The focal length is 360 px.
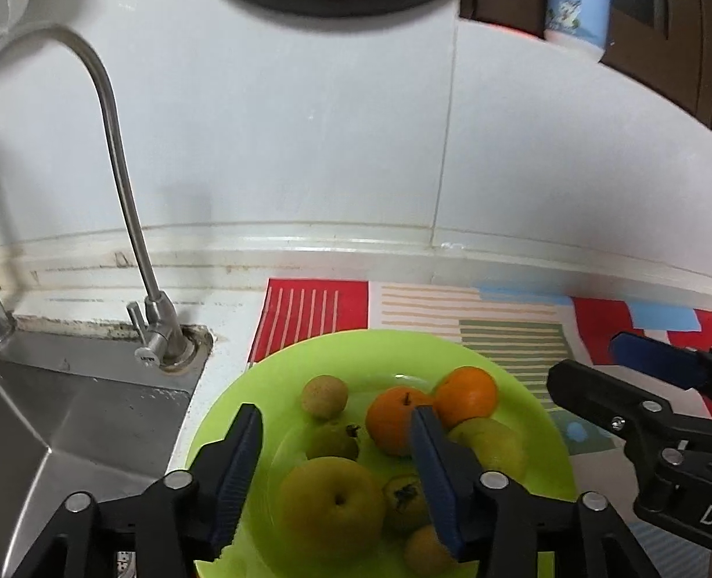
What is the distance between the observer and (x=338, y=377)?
23.0 cm

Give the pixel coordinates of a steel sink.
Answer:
(21,409)

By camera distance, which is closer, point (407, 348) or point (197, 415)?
point (197, 415)

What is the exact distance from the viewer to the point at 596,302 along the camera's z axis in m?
0.317

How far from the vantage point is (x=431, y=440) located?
9.7cm

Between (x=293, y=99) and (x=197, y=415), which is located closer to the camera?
(x=197, y=415)

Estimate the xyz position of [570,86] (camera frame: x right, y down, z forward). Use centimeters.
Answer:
(18.2, -17.6, 22.7)

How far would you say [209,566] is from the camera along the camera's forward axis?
11.6 cm

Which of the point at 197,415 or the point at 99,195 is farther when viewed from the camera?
the point at 99,195

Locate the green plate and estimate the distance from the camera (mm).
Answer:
(543, 439), 186 mm

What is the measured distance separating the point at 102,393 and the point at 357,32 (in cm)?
35.2

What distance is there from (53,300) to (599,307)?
61.0 cm

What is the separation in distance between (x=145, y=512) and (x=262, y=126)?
0.274 m

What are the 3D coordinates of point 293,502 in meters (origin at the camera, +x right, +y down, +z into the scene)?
(-0.025, 0.086, 0.125)

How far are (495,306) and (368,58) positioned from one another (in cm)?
23.5

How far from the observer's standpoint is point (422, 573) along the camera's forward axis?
125mm

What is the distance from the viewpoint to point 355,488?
0.133 metres

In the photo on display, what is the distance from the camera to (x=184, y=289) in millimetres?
324

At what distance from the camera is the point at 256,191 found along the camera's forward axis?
0.294m
